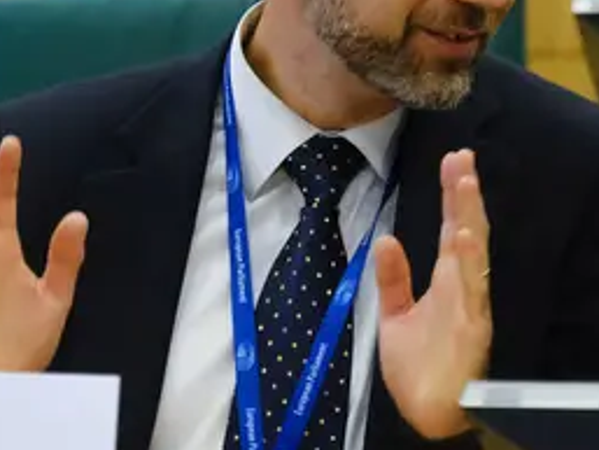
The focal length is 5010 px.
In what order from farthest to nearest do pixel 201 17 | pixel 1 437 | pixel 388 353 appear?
pixel 201 17 → pixel 388 353 → pixel 1 437

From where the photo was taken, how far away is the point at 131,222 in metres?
4.72

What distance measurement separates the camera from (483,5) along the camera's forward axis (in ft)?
14.9

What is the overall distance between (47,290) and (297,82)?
22.9 inches

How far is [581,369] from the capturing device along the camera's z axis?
466 cm

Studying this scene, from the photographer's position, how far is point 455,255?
163 inches

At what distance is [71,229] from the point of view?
4240mm

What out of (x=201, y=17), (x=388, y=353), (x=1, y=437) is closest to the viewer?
(x=1, y=437)

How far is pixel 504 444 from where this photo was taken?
3.54 metres

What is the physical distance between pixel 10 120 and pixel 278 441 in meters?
0.58

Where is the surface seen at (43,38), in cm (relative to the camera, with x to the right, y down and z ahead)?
(-37, -27, 721)

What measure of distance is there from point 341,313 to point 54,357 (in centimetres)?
28

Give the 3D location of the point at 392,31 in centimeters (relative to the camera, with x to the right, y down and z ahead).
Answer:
(9, -18, 458)

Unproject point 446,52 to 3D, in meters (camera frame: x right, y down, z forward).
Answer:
(0.13, -0.16, 4.56)

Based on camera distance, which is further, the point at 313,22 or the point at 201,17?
the point at 201,17

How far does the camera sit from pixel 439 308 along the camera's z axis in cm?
417

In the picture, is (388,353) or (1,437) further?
(388,353)

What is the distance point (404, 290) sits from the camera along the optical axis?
4242 mm

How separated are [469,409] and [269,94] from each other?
4.34 ft

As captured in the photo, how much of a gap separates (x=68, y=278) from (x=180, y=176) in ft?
1.48

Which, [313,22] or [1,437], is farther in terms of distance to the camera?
[313,22]

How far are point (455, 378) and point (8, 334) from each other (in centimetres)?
40

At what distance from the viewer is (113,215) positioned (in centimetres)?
473
